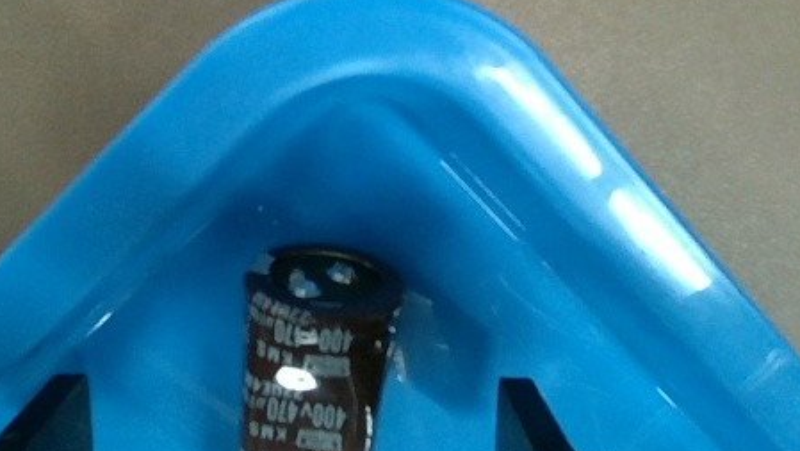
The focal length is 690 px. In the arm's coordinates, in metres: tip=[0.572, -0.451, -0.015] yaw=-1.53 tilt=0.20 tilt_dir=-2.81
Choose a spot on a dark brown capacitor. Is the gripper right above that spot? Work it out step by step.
Dark brown capacitor: at (310, 423)
Going straight down, the gripper lands at: (293, 415)
Gap right in the picture ≈ 0.005 m
Gap up in the picture ≈ 0.026 m
Picture right, in the arm's axes = (cos(yaw), sin(yaw)) = (cos(-1.53), sin(-1.53)) = (0.041, -0.999)
Picture up, in the arm's axes = (-sin(yaw), cos(yaw)) = (0.999, 0.041)
Move = gap right × picture right + gap up × picture up = 0.005 × (0.041, -0.999) + 0.026 × (0.999, 0.041) = (0.026, -0.004) m
Goal = tip + move = (0.572, -0.451) + (0.026, -0.004) = (0.598, -0.455) m
Distance to move = √(0.026² + (-0.004)²) = 0.026 m
Lined up (within 0.02 m)? 0.026 ≥ 0.02, so no
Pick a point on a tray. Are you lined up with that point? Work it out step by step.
Tray: at (473, 56)
Going straight down, the gripper lands at: (293, 415)
Gap right in the picture ≈ 0.030 m
Gap up in the picture ≈ 0.091 m
Picture right, in the arm's axes = (cos(yaw), sin(yaw)) = (cos(-1.53), sin(-1.53)) = (0.041, -0.999)
Picture up, in the arm's axes = (-sin(yaw), cos(yaw)) = (0.999, 0.041)
Move = gap right × picture right + gap up × picture up = 0.030 × (0.041, -0.999) + 0.091 × (0.999, 0.041) = (0.092, -0.026) m
Goal = tip + move = (0.572, -0.451) + (0.092, -0.026) = (0.664, -0.477) m
Distance to move = √(0.092² + (-0.026)²) = 0.096 m
Lined up (within 0.02 m)? 0.096 ≥ 0.02, so no
